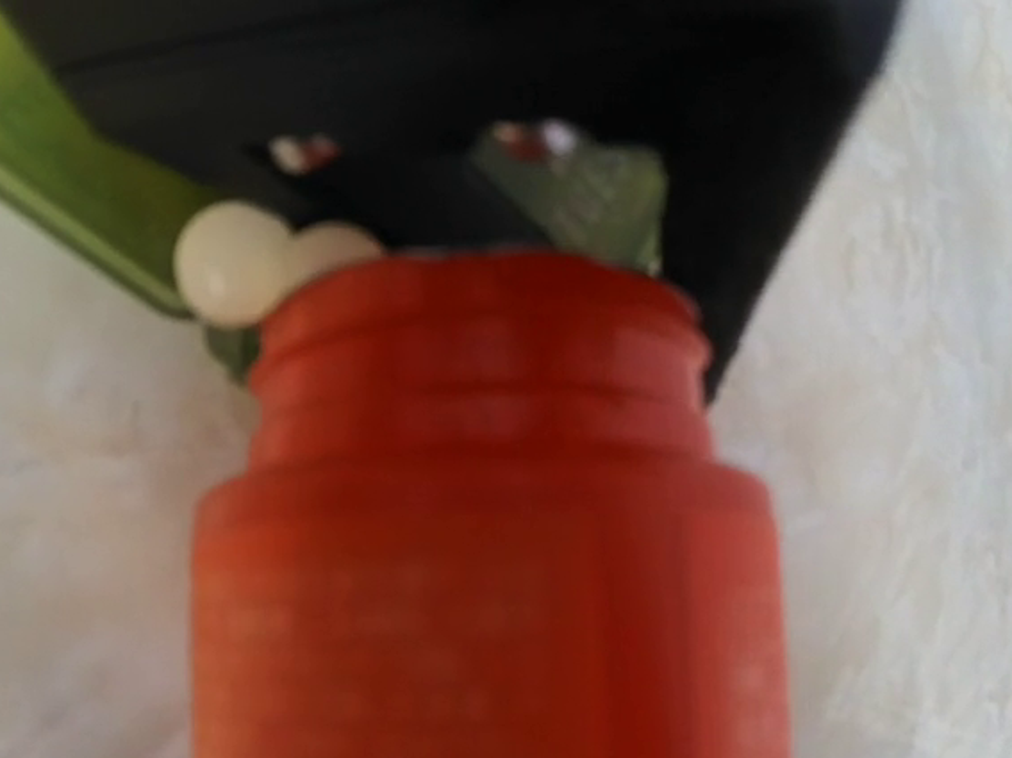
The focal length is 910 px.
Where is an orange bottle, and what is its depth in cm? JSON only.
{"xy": [488, 616], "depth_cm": 5.6}
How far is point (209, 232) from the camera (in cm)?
8.2
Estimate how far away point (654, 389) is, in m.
0.069
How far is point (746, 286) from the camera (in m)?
0.079
